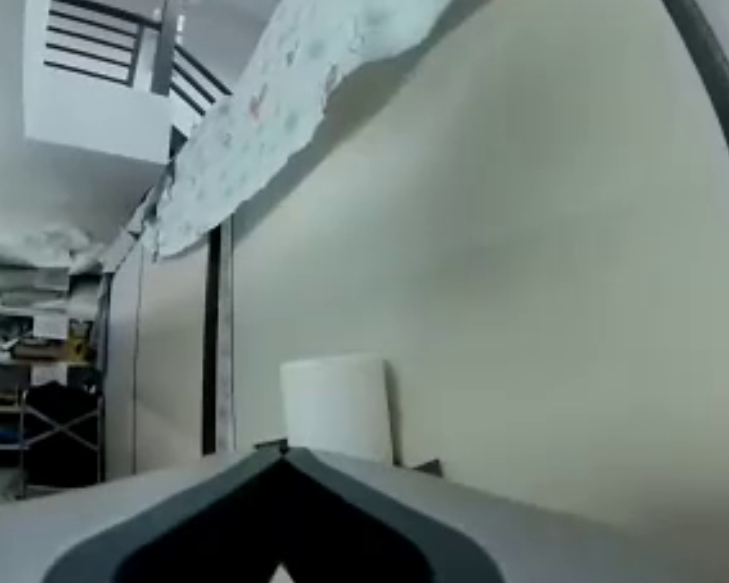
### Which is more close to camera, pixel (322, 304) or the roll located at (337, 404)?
roll located at (337, 404)

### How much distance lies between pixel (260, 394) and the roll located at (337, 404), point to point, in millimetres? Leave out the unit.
421

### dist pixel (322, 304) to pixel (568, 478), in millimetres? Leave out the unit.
344

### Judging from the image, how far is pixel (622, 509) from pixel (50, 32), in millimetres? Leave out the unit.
3711

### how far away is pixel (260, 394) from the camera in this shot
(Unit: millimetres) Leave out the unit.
691

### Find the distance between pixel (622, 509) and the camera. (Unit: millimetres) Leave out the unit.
192

